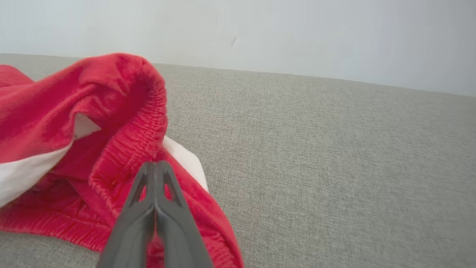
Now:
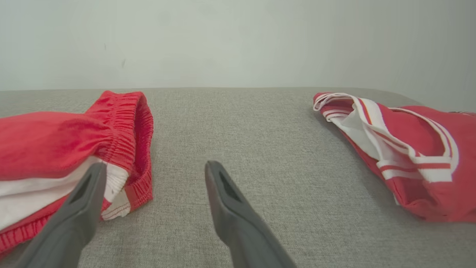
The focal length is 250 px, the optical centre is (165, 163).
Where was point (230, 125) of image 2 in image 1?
[421, 143]
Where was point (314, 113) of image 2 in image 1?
out of view
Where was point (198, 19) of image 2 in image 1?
out of view
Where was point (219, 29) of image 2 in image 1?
[372, 8]
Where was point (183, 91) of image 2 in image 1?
[328, 83]
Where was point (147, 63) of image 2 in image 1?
[265, 44]
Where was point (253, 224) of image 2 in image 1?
on the gripper
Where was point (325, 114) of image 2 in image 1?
out of view
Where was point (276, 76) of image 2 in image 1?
[437, 76]
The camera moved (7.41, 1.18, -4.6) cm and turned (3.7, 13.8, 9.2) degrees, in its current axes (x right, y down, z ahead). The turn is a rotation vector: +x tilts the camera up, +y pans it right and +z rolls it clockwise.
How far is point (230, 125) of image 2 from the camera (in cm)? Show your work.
Same point in image 1: (421, 143)
Lens distortion: too large to triangulate
Depth ≈ 27.9 cm
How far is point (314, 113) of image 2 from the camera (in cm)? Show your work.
Same point in image 1: out of view, so can't triangulate
Depth ≈ 30.0 cm
